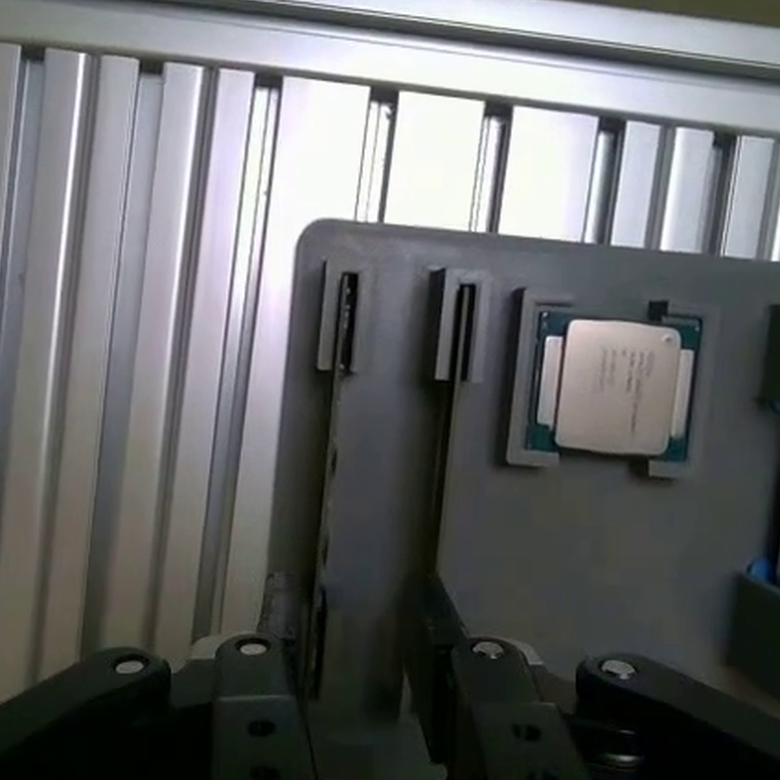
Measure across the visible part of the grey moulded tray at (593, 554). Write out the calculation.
Physical size: about 17.3 cm
Opposite edges: (279, 460), (777, 506)
Size in the image = sqrt((777 - 279)^2 + (506 - 460)^2) = 500 px
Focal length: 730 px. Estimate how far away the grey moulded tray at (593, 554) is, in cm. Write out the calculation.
Distance = focal length * physical size / size in the image = 730 * 17.3 / 500 = 25.3 cm
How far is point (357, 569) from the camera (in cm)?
24.7
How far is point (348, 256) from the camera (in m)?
0.243
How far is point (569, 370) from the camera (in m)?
0.231
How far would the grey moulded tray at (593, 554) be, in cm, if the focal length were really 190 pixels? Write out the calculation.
Distance = focal length * physical size / size in the image = 190 * 17.3 / 500 = 6.6 cm
